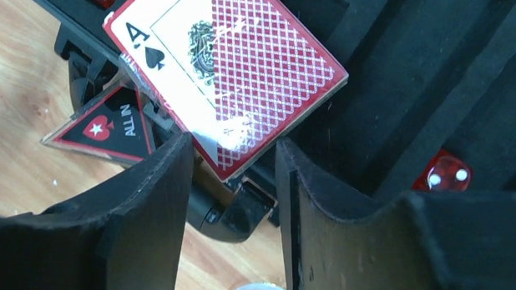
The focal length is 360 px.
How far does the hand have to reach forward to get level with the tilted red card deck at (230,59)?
Approx. 23 millimetres.

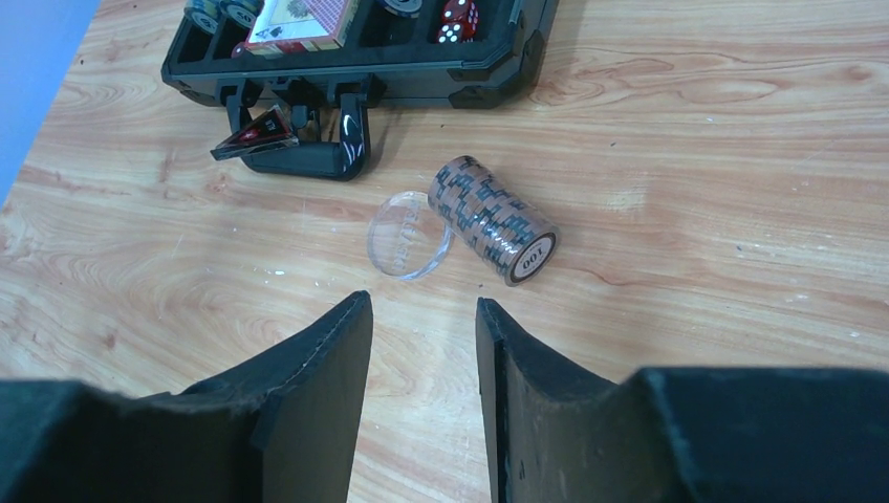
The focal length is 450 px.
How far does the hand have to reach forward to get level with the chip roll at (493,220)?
Approx. 74 millimetres.

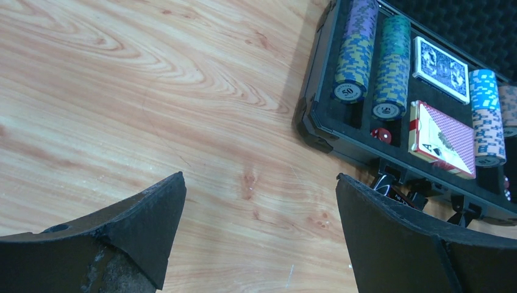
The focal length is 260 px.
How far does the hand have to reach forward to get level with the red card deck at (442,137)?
Approx. 118 millimetres.

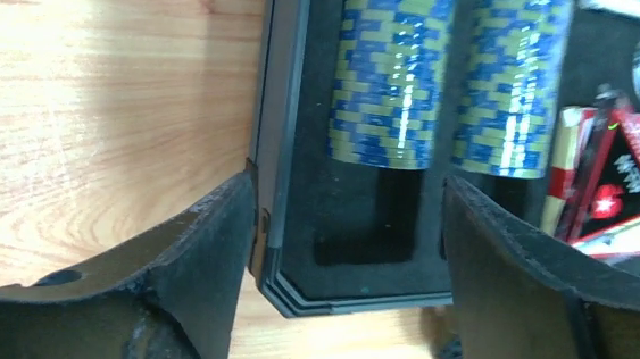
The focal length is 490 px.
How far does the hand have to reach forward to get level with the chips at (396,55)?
Approx. 36 millimetres.

